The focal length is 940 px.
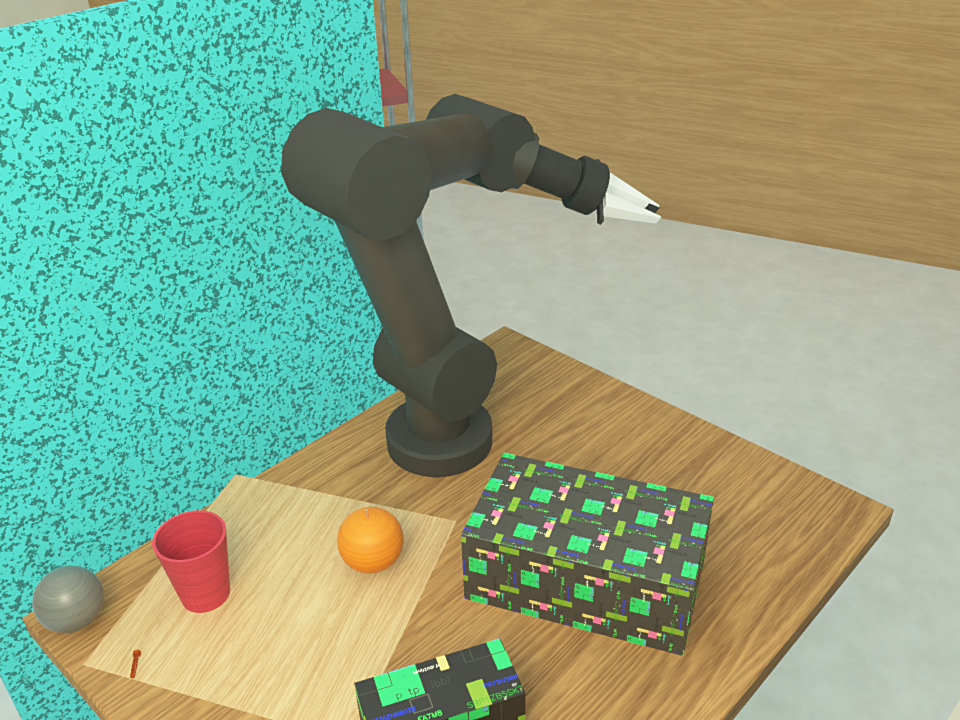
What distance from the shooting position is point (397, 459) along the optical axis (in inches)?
44.84

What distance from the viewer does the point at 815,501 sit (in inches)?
42.49

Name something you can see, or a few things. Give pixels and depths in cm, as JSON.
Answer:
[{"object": "cup", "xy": [200, 573], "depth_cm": 92.8}, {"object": "ball", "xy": [68, 599], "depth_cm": 91.5}]

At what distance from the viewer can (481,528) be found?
3.037 ft

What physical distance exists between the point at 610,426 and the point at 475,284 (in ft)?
5.534

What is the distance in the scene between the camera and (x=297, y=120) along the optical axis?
130.1 cm

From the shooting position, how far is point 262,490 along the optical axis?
1.120m

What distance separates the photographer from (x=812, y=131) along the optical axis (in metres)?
2.814

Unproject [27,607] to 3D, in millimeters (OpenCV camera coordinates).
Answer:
(-616, 337, 1274)

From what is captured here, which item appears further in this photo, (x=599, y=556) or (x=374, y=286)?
(x=374, y=286)

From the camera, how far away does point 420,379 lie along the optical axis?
1.058 meters

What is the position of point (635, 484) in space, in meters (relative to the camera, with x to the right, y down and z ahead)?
(0.162, 0.129, 0.972)

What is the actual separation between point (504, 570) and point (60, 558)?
0.701m

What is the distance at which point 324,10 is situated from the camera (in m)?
1.266

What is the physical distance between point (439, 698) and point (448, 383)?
37.0 cm

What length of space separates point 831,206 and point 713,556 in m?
2.184

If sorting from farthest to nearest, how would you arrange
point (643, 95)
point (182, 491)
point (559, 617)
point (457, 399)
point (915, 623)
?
point (643, 95), point (915, 623), point (182, 491), point (457, 399), point (559, 617)

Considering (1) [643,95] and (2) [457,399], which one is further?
(1) [643,95]
